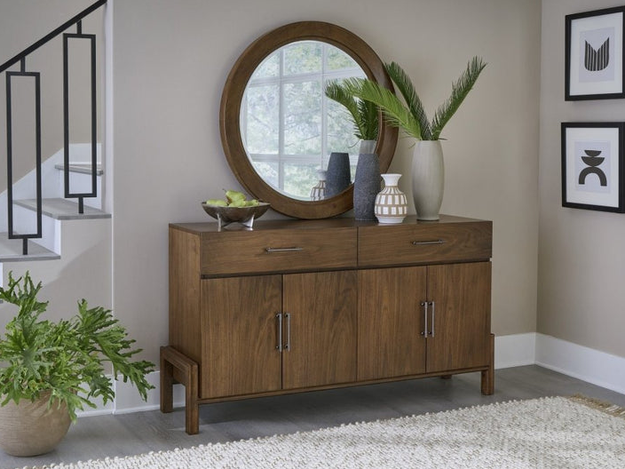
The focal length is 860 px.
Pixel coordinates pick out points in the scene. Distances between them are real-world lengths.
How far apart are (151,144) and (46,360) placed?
1102 millimetres

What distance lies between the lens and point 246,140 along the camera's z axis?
398 centimetres

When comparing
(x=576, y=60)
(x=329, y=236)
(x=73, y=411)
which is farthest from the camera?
(x=576, y=60)

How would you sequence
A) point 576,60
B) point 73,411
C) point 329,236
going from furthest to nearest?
point 576,60
point 329,236
point 73,411

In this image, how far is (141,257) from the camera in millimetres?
3856

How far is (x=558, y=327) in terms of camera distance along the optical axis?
468cm

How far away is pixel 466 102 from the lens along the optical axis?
4550 millimetres

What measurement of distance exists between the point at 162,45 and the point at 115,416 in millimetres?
1647

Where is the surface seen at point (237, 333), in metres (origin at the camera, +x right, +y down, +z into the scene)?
(-0.31, 0.41, 3.57)

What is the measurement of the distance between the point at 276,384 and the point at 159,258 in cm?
79

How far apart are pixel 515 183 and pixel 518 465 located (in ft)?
6.35

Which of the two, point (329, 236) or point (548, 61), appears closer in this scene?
point (329, 236)

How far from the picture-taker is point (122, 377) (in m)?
3.85

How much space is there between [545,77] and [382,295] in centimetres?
170

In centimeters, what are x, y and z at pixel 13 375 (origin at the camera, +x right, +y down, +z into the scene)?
(-109, 51, 313)

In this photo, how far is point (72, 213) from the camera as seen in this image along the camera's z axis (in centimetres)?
387

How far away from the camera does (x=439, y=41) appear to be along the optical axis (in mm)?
4462

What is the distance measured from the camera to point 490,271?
13.4ft

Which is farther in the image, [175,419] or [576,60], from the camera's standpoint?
[576,60]

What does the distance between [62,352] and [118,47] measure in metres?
1.34

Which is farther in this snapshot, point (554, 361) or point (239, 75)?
point (554, 361)

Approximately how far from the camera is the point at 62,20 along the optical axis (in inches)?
189

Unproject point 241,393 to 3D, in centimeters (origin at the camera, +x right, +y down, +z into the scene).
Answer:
(-30, 66, 360)
